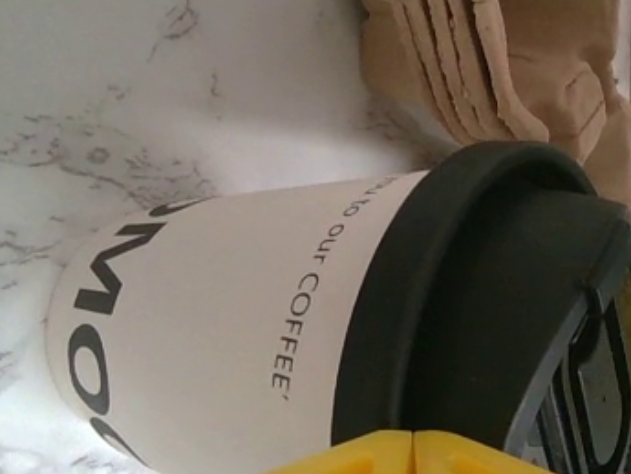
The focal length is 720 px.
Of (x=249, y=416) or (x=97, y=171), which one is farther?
(x=97, y=171)

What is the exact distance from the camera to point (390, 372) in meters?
0.094

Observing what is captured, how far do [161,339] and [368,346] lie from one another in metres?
0.054

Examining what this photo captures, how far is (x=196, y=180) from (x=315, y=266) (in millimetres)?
99

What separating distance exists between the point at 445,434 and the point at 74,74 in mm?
133

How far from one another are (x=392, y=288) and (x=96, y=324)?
82 millimetres

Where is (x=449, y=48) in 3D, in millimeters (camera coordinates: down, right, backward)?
(-52, 37, -196)

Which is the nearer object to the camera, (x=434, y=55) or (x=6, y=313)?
(x=6, y=313)

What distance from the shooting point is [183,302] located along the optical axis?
0.449 feet

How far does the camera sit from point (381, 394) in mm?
95

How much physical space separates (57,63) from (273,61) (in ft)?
0.227

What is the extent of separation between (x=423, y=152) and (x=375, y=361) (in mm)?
200

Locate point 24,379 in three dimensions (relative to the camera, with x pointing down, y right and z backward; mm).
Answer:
(33, -66, -174)

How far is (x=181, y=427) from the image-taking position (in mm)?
134

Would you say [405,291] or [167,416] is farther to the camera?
[167,416]

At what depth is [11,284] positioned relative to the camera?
0.559 feet

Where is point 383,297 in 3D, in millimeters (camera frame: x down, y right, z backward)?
(8, 10, -99)

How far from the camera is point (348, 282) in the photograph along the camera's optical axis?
107 millimetres

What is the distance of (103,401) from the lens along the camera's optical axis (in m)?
0.158

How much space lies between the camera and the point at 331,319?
0.106 meters

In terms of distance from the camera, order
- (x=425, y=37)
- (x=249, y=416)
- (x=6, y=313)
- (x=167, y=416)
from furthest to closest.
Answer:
(x=425, y=37)
(x=6, y=313)
(x=167, y=416)
(x=249, y=416)

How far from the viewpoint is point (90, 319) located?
0.159 m

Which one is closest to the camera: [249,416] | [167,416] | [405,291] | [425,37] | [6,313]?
[405,291]
